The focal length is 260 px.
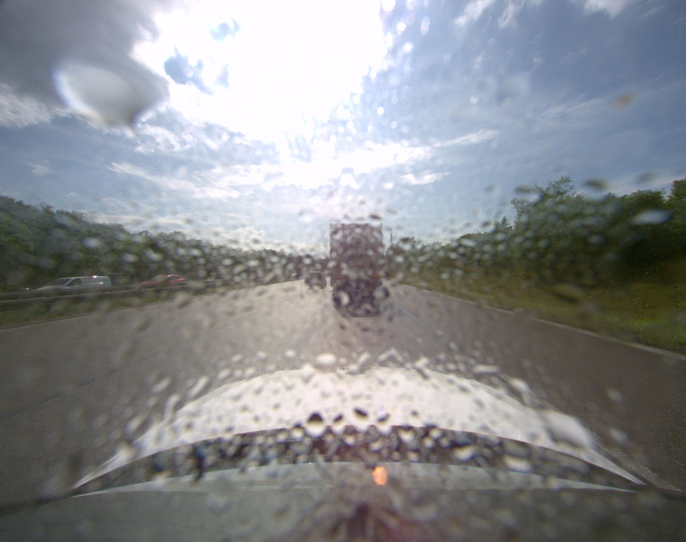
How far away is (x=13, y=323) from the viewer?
26.2 feet

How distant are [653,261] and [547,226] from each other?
557 cm

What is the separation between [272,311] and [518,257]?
16852mm

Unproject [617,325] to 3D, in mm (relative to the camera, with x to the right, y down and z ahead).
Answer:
(6581, 1345, 6263)

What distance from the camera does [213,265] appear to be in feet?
261

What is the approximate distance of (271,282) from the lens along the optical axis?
34294 mm

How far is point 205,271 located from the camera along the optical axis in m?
78.8

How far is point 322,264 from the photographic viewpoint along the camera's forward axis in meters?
12.3

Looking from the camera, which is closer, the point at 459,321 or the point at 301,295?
the point at 459,321

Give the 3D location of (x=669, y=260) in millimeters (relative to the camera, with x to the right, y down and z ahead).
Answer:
(14882, -434, 11853)

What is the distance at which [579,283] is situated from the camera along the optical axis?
47.2 ft

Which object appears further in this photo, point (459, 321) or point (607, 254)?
point (607, 254)

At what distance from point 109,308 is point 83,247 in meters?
39.3

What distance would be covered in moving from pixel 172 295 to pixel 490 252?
86.1 ft

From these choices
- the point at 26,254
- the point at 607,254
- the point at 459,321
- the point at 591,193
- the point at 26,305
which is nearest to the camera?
the point at 459,321

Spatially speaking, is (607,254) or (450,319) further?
(607,254)

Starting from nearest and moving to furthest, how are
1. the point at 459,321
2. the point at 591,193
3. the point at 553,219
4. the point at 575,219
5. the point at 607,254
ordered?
the point at 459,321 → the point at 607,254 → the point at 575,219 → the point at 553,219 → the point at 591,193

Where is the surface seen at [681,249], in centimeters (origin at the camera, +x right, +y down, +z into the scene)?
(1544, -93, 1188)

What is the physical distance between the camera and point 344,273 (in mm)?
12495

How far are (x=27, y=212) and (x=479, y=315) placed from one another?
299 ft

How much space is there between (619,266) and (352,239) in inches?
565

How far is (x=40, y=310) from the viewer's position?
982cm

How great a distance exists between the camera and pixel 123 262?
4380 centimetres
